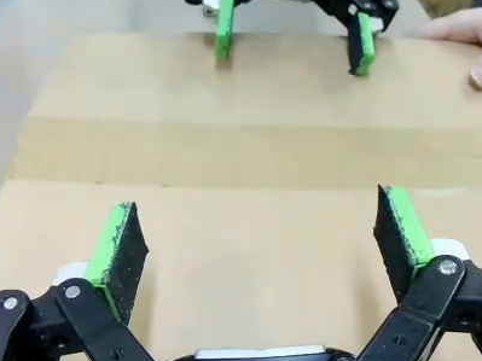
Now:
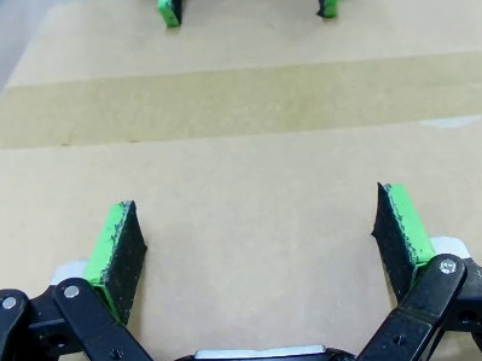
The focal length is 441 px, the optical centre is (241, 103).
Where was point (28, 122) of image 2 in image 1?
[61, 156]
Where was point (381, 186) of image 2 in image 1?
on the gripper
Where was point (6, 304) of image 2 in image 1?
on the gripper
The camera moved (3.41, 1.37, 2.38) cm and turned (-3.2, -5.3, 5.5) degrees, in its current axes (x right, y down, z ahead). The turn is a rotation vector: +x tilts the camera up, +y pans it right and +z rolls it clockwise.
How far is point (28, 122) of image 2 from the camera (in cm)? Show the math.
Same point in image 1: (61, 156)
Lens distortion: too large to triangulate
Estimated depth: about 20.0 cm
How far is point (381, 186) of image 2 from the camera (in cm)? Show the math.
Same point in image 1: it moves with the camera, so can't triangulate
Estimated depth: about 13.0 cm
